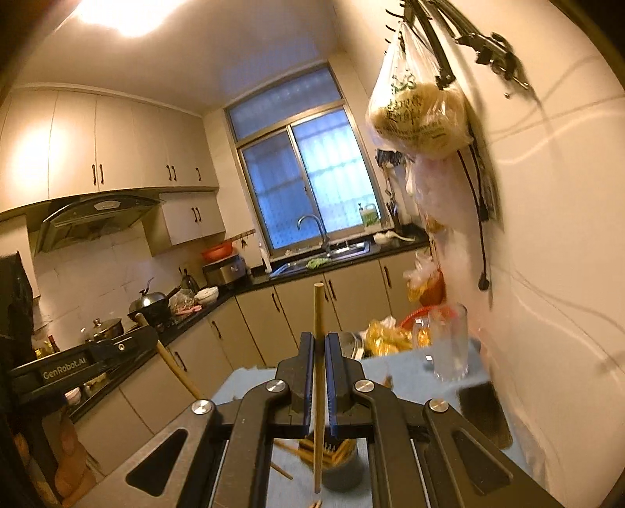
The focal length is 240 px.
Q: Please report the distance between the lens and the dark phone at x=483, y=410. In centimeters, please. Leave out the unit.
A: 29.3
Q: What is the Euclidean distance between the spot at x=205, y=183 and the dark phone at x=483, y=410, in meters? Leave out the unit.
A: 2.290
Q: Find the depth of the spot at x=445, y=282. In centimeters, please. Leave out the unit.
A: 114.2
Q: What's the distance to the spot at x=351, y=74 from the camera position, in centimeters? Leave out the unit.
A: 154.0
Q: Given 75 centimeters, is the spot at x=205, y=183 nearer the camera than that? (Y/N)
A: N
